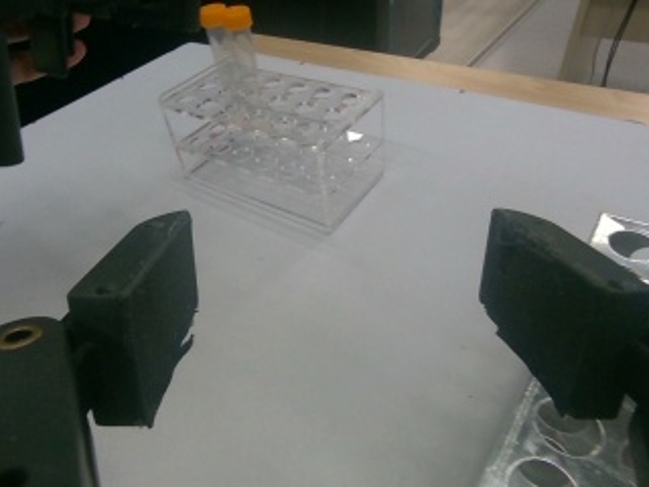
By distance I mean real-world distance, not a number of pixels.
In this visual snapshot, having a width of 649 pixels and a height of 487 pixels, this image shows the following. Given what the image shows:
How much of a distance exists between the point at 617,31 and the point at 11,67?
5.038 feet

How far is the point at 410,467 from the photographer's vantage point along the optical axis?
0.201 m

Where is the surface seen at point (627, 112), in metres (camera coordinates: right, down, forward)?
(0.292, -0.126, 0.434)

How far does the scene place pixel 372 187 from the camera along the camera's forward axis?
0.349 metres

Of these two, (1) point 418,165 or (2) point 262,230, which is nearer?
(2) point 262,230

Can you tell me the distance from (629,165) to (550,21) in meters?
2.521

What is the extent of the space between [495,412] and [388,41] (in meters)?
1.642

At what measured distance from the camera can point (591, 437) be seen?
0.135 metres

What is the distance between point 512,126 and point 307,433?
0.318 meters

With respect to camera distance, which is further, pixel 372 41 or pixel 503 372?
pixel 372 41

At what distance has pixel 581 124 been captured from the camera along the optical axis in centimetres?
38.9

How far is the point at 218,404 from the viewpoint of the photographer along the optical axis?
0.229 meters

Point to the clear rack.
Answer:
(284, 143)

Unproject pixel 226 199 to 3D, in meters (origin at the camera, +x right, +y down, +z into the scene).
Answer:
(-0.080, -0.035, 0.354)

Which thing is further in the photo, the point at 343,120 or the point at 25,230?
the point at 25,230

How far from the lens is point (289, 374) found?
0.239 metres

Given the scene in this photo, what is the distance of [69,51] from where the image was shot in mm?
221

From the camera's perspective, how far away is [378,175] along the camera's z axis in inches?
13.89
